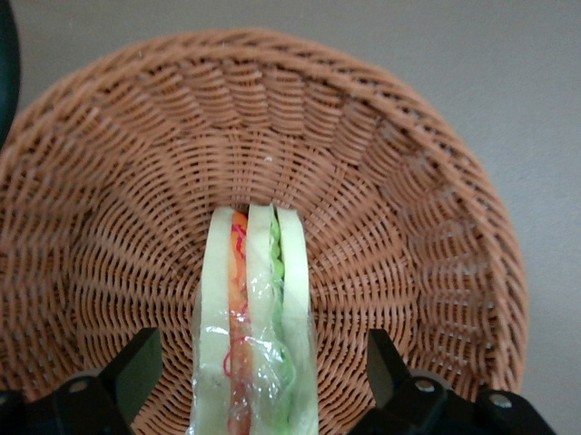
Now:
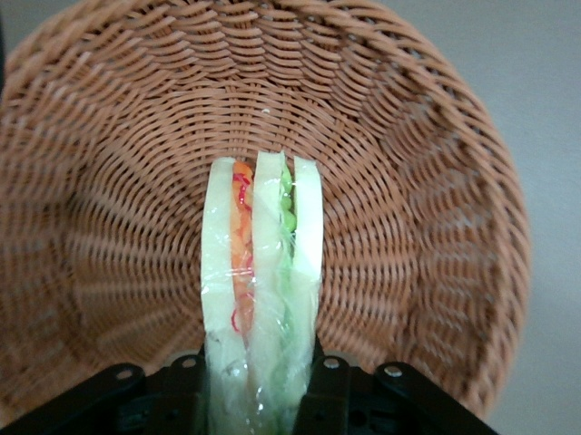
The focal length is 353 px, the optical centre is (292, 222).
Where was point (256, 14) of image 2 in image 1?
[260, 74]
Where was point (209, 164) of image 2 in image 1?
[211, 212]
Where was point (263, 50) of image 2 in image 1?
[266, 104]
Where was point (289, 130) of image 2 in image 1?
[291, 177]
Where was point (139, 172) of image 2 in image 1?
[143, 218]
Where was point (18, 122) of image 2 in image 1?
[27, 174]
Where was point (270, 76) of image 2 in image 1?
[273, 126]
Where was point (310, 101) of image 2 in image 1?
[311, 149]
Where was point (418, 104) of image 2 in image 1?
[416, 159]
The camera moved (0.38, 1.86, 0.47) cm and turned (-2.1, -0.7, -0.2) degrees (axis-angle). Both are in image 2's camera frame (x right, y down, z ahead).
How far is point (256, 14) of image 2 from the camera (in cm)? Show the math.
In image 1: (260, 74)
Lens distortion: small
Corrected for the turn = (260, 74) rotated by (2.1, 0.7, 0.2) degrees = (264, 59)
Parallax in y = 59 - 14 = 45 px
Pixels from centre = 59 - 222 = -163 px
Depth = (focal length * move down - pixels from centre * move ahead) / parallax = (353 * 1.86 - (-163) * 0.47) / 45 = (656.58 - (-76.61)) / 45 = 733.19 / 45 = 16.3 cm
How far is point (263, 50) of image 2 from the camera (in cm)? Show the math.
In image 1: (266, 104)
Lens distortion: small
Corrected for the turn = (266, 104) rotated by (2.1, 0.7, 0.2) degrees = (270, 89)
Parallax in y = 89 - 50 = 39 px
Pixels from centre = 89 - 222 = -133 px
Depth = (focal length * move down - pixels from centre * move ahead) / parallax = (353 * 1.86 - (-133) * 0.47) / 39 = (656.58 - (-62.51)) / 39 = 719.09 / 39 = 18.4 cm
